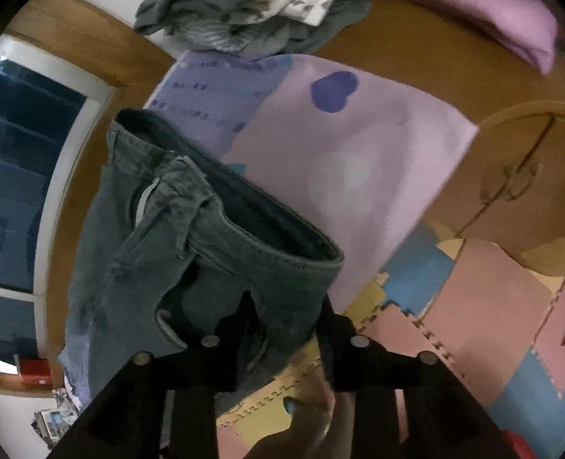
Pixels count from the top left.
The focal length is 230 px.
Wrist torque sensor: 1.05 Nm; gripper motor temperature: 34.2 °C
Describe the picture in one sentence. A black gripper is at a dark grey piece of clothing lying over a pale pink sheet with purple spots, above a floor of colourful foam tiles.
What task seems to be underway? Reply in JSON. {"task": "handling a dark grey garment with the gripper"}
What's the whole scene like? The view is tilted and shows a dark grey garment by a black gripper, partly on a pale pink spotted sheet. Pink, blue and yellow interlocking foam tiles cover part of the floor, with brown wooden surfaces nearby. A crumpled grey cloth sits at the top, and a white-framed dark panel is on the left.
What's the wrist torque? The wrist torque is 1.05 Nm.
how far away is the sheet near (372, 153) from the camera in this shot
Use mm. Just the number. 119
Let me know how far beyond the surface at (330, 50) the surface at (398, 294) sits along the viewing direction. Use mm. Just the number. 554
